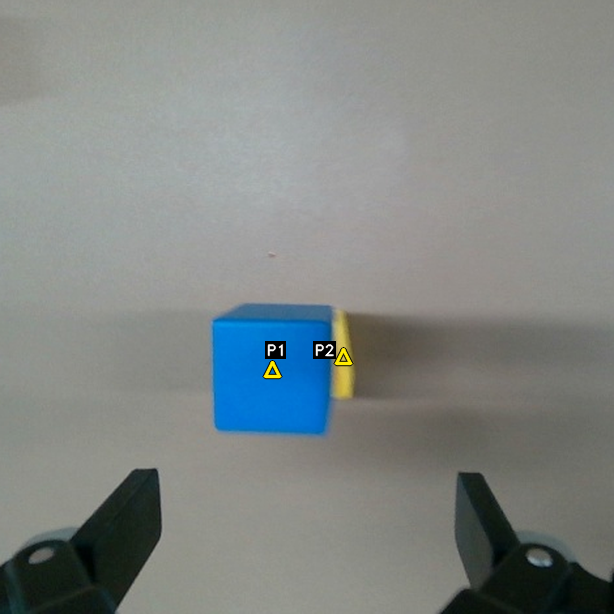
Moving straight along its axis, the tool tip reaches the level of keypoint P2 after 15.9 cm.
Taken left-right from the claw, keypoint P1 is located 1.9 cm to the left.
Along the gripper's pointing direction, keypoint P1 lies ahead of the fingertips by 4.3 cm.
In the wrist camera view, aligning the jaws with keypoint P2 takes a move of 1.0 cm to the right and 0.8 cm up.
